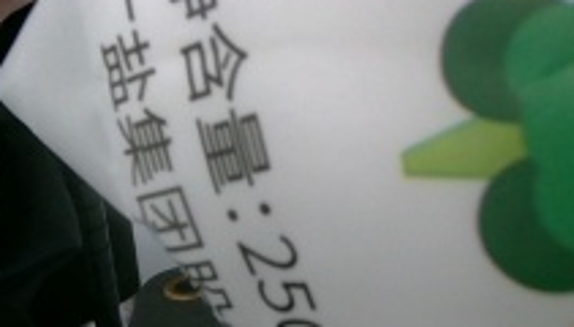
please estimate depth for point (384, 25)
approximately 5.8 cm
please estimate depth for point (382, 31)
approximately 5.8 cm
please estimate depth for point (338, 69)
approximately 6.1 cm
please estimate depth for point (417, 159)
approximately 5.8 cm
